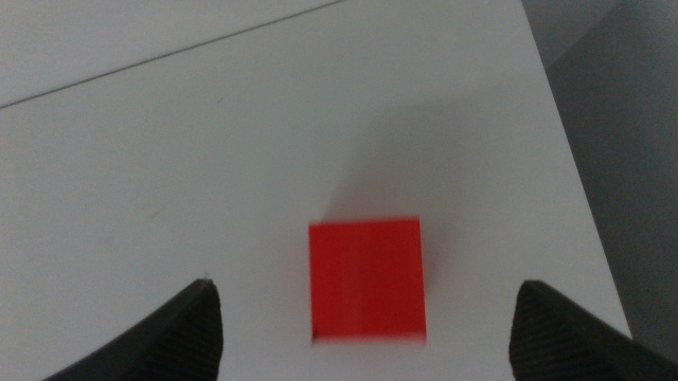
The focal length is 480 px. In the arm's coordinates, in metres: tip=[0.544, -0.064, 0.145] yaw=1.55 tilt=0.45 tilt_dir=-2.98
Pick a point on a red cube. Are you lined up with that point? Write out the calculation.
Red cube: pixel (366, 252)
Where the gripper would land: (372, 278)
Offset right in the picture ≈ -0.003 m
Offset up in the picture ≈ 0.011 m
Picture right, in the arm's axes = (cos(yaw), sin(yaw)) = (cos(1.55), sin(1.55)) = (0.021, 1.000)
Picture up, in the arm's axes = (-sin(yaw), cos(yaw)) = (-1.000, 0.021)
Move = offset right × picture right + offset up × picture up = -0.003 × (0.021, 1.000) + 0.011 × (-1.000, 0.021) = (-0.011, -0.003) m
Target = tip + move = (0.544, -0.064) + (-0.011, -0.003) = (0.533, -0.067) m
Distance to move = √((-0.011)² + (-0.003)²) = 0.011 m
Lined up (within 0.02 m)? 0.011 < 0.02, so yes
